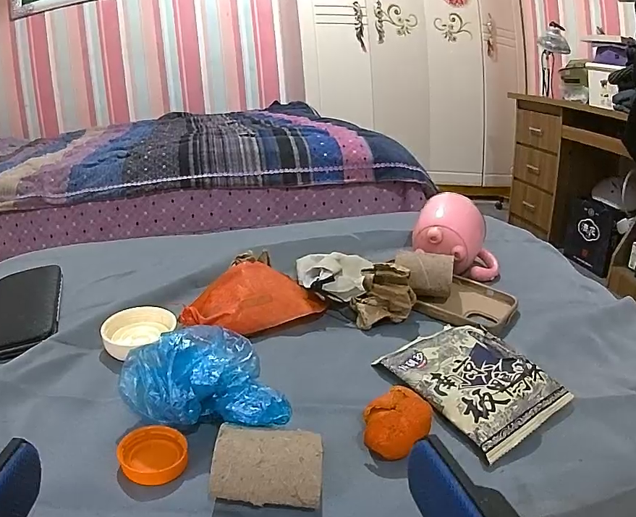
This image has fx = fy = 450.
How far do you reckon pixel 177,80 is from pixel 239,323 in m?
2.89 metres

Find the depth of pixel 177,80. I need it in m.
2.78 metres

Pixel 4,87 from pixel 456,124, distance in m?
3.06 metres

